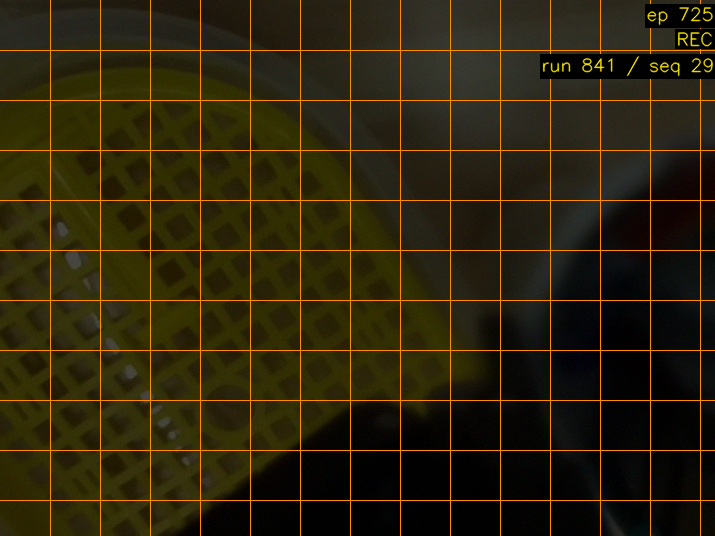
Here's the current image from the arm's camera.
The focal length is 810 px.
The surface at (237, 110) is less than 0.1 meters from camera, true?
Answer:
no
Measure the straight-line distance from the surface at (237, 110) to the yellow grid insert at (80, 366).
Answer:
0.102 meters
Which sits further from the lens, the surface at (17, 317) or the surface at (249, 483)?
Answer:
the surface at (17, 317)
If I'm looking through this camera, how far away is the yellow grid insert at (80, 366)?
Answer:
0.280 meters
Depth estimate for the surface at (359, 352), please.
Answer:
0.278 meters
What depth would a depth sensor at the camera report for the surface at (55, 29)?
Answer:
0.274 meters
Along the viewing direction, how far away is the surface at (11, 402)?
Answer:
0.278 meters
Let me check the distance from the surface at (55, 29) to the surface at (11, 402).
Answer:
0.124 meters
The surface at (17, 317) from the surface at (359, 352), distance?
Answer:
0.112 meters
